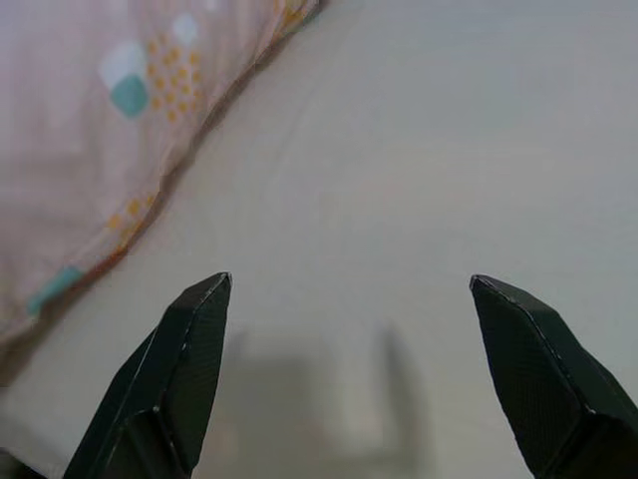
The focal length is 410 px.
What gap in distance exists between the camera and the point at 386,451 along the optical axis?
167mm

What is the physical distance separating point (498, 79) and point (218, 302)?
0.325 meters

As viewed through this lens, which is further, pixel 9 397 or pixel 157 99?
pixel 157 99

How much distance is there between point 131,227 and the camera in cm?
28.3

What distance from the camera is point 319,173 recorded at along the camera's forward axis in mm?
289

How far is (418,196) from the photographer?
25.6 centimetres

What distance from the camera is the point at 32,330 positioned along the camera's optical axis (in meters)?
0.240

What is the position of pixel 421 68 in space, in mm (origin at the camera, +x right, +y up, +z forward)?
(93, 149, 365)

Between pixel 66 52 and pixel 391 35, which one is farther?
pixel 391 35

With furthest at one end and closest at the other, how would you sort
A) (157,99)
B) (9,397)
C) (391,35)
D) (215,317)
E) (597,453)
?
(391,35) > (157,99) > (9,397) > (215,317) > (597,453)

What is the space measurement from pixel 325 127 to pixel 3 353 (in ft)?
0.860

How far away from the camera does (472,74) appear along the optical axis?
13.59 inches

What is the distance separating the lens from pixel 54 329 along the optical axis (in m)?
0.237

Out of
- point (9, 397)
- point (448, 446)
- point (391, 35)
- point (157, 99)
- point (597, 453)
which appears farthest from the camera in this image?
point (391, 35)

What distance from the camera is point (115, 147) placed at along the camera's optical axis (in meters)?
0.263

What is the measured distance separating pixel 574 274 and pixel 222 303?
0.179 meters

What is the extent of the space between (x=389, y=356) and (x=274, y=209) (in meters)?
0.128

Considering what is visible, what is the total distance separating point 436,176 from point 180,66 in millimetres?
205

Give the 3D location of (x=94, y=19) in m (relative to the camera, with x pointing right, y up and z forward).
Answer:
(-0.142, 0.134, 0.253)

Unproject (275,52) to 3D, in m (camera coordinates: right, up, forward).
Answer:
(-0.046, 0.190, 0.424)

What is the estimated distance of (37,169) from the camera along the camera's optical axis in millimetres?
224

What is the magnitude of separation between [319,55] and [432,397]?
348 millimetres

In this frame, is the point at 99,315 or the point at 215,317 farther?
the point at 99,315
